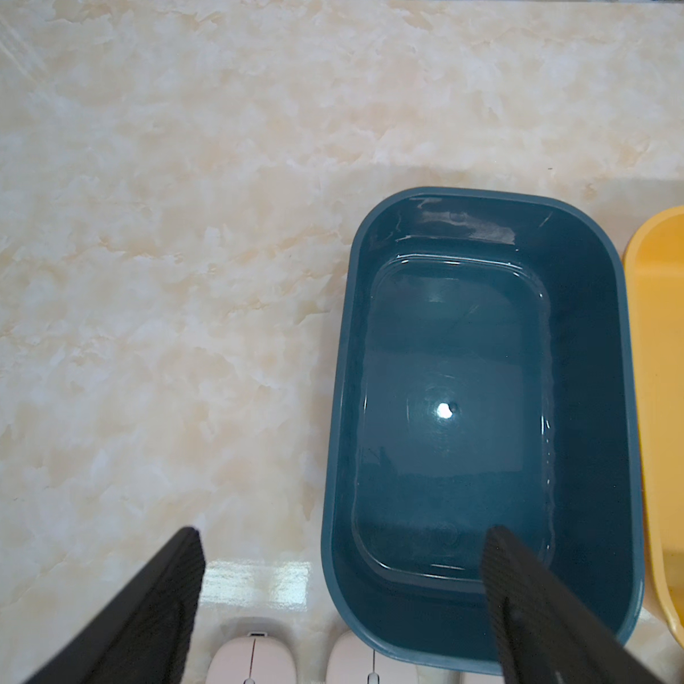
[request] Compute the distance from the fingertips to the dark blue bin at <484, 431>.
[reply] 19.9 centimeters.
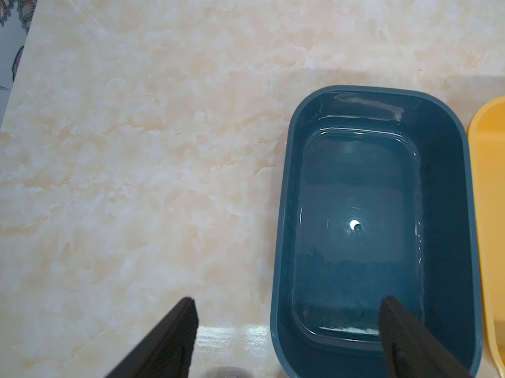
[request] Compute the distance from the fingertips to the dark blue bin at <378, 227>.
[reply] 20.1 centimeters.
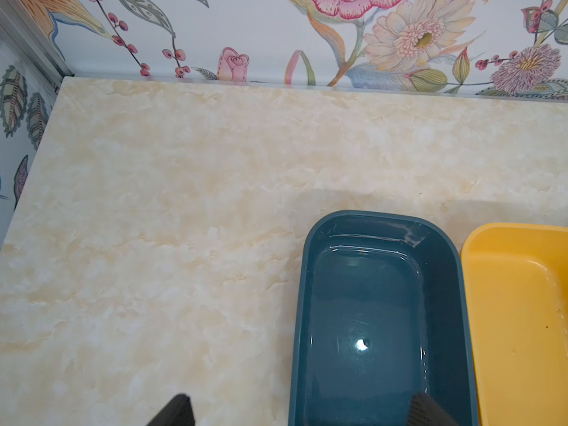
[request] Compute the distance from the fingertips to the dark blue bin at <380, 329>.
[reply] 26.1 centimeters.
